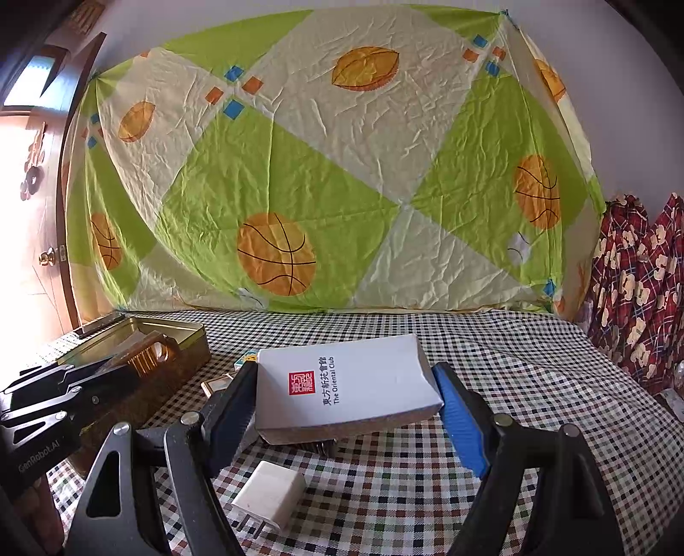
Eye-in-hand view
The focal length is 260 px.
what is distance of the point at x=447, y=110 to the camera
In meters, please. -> about 0.386 m
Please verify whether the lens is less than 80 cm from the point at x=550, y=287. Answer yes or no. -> yes
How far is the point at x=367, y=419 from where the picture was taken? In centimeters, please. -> about 9.2 cm
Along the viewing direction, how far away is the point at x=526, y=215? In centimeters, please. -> about 42.4 cm
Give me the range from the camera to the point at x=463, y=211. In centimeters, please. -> about 43.6 cm
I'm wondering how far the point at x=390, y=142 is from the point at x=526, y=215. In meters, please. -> about 0.308 m
